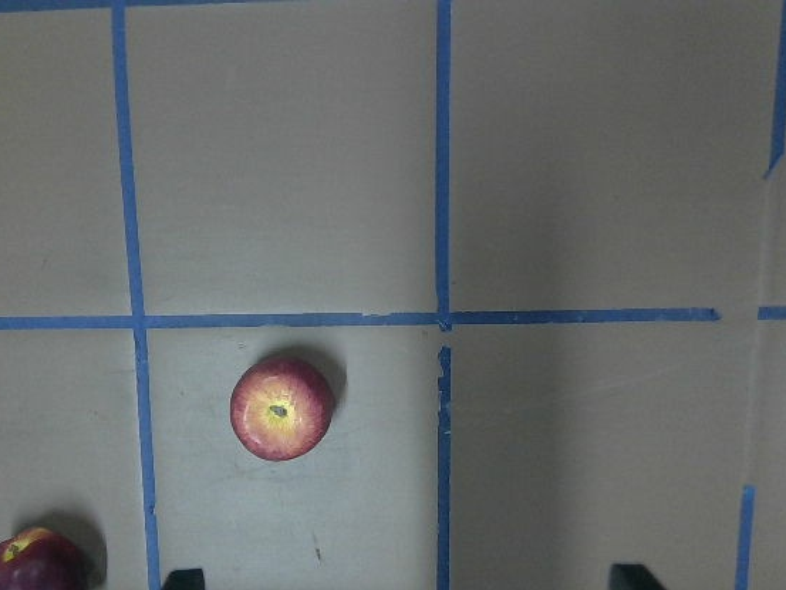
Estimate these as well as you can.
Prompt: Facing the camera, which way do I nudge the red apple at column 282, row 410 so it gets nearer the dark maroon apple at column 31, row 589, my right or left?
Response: Right

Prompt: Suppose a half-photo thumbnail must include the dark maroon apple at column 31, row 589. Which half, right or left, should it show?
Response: Left

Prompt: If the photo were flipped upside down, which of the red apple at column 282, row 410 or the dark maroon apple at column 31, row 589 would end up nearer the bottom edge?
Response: The red apple

